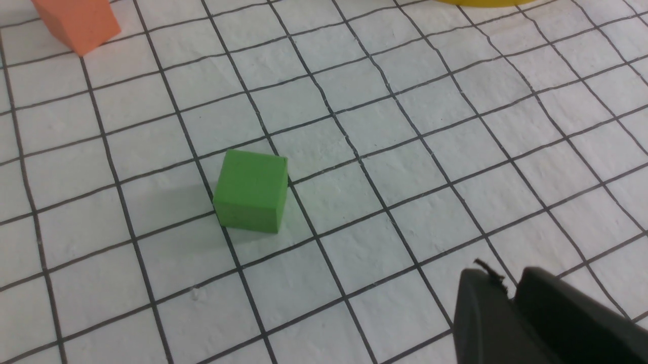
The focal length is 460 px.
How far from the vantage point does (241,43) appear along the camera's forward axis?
0.34 meters

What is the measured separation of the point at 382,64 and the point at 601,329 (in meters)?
0.28

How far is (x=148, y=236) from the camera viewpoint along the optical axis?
26.6 cm

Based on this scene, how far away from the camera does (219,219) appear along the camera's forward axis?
0.26 meters

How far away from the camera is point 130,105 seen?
1.013 feet

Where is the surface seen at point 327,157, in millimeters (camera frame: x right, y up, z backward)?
(0, 20, -300)

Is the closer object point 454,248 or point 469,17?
point 454,248

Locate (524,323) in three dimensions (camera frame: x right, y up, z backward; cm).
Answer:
(4.0, -2.8, -9.4)

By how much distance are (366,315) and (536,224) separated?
0.409ft

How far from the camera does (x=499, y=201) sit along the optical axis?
295 mm

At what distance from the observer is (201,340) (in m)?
0.24

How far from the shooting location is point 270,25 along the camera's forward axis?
0.35 m

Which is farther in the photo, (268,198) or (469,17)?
(469,17)

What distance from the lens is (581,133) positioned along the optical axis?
327 mm

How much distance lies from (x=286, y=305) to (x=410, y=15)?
25.4cm

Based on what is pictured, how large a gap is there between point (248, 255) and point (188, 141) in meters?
0.09

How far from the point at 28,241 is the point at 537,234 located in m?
0.30

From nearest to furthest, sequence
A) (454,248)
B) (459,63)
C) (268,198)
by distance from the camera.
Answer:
(268,198) < (454,248) < (459,63)

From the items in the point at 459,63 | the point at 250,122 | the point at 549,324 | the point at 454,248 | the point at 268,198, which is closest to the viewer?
the point at 549,324

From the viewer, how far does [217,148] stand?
29.8cm

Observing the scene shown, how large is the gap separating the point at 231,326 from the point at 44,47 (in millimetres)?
244

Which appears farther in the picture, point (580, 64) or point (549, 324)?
point (580, 64)

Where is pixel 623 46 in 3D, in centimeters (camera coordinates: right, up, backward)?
(24.2, 11.6, -37.5)
